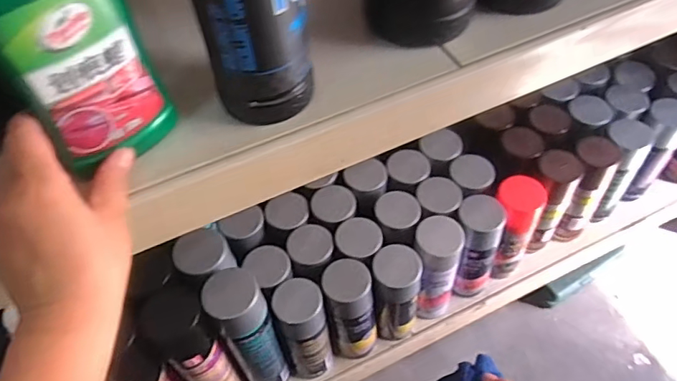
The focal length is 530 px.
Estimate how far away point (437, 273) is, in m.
0.715
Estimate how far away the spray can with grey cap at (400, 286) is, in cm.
74.2
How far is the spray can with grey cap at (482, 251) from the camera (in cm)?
77.9
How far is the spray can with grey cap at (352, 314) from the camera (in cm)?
73.4
